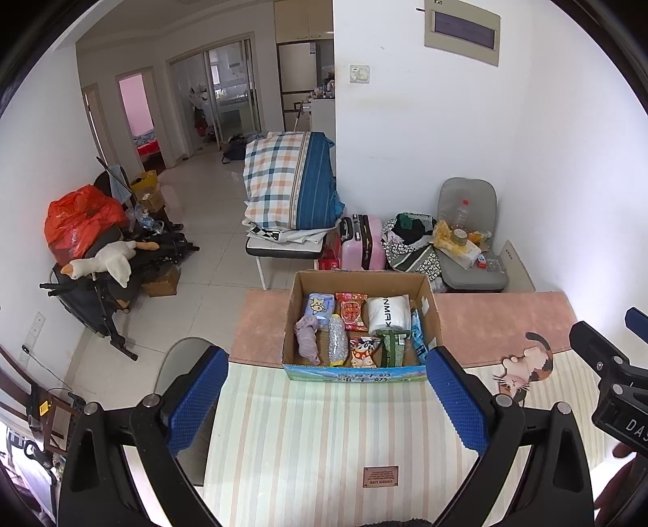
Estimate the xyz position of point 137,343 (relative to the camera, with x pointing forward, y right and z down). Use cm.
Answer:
(136.8, -136.7, 49.3)

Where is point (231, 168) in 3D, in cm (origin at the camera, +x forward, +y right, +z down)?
(318.0, -136.2, -155.2)

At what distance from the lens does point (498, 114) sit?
2.715 feet

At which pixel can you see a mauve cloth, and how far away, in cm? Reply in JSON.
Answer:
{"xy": [308, 339], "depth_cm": 56.0}

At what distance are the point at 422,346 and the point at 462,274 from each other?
760mm

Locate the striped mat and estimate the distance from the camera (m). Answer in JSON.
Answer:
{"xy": [324, 426], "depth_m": 0.473}

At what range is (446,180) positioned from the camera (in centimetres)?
117.3

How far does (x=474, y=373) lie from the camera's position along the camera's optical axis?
1.726 ft

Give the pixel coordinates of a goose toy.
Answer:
(101, 258)

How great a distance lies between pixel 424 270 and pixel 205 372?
125.4cm

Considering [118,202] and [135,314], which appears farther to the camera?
[135,314]

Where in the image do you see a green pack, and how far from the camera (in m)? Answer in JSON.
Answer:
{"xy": [391, 345], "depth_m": 0.531}

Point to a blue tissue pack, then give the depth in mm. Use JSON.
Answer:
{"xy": [320, 307], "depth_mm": 640}

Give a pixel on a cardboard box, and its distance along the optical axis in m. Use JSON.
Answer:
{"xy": [430, 305], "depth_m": 0.571}

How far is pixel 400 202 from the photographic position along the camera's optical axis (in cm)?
131.5

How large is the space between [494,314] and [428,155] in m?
0.862

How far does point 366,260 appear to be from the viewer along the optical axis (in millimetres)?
1260

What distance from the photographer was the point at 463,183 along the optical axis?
1.143 meters

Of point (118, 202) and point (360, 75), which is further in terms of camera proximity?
point (118, 202)

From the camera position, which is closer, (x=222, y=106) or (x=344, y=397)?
(x=344, y=397)

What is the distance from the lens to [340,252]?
129.1 centimetres

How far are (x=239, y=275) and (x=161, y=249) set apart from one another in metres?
0.683

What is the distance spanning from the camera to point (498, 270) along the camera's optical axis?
112.4 centimetres
